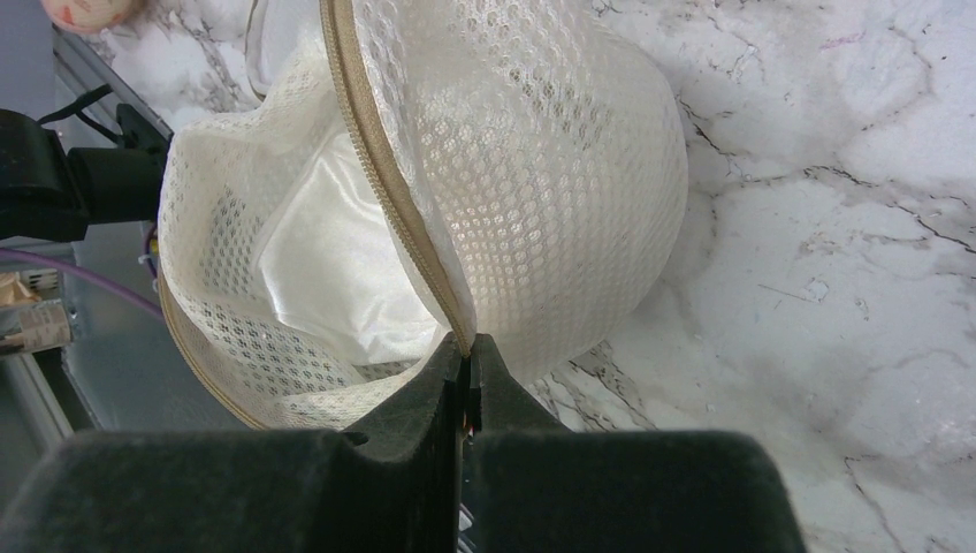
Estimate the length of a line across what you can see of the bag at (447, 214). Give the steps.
Real span ≈ 17.8 cm
Endpoints: (160, 214), (681, 214)
Span in pixels = 681 − 160 = 521 px
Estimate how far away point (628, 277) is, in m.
0.156
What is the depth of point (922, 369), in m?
0.152
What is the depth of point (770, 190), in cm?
16.7
